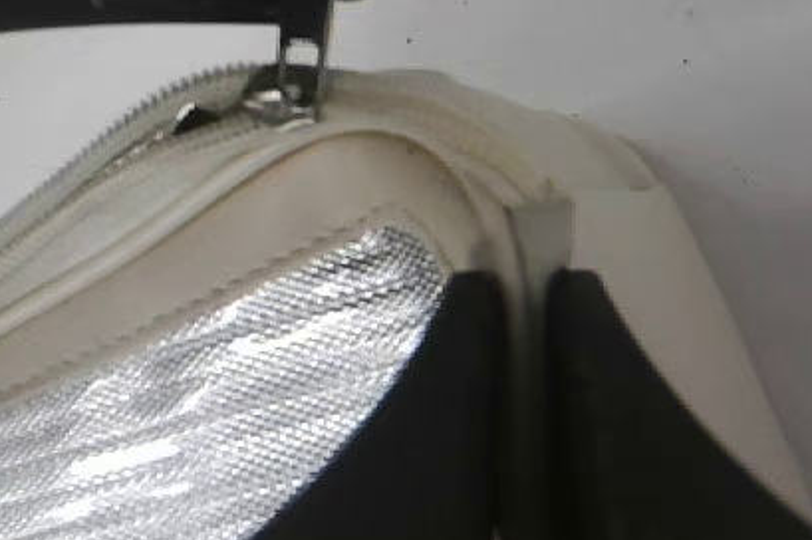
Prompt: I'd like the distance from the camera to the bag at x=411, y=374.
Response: Approx. 9.3 centimeters.

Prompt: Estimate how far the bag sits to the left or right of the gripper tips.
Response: Left: 1.2 centimeters.

